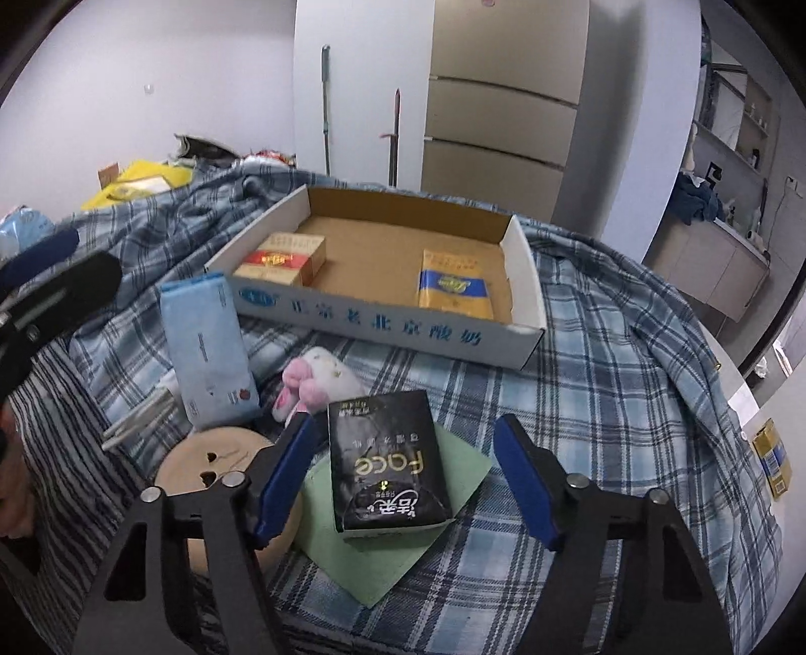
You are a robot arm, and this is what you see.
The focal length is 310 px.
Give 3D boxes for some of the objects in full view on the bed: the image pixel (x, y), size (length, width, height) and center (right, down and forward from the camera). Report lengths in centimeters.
1. light blue tissue pack: [208, 355]; [6.1, 4.2, 6.9]; [-10.4, 1.8, 14.6] cm

